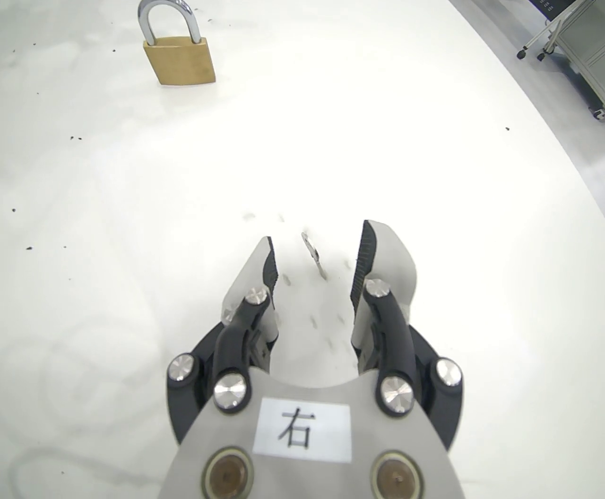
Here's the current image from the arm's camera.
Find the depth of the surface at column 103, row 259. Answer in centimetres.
About 13.2 cm.
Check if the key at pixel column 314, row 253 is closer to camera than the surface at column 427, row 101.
Yes.
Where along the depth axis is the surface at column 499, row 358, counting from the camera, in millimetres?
About 146 mm.
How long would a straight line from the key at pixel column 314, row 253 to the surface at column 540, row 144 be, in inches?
About 11.2 in.
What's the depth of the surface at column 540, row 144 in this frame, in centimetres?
About 22.8 cm.
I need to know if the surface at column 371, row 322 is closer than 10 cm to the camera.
Yes.
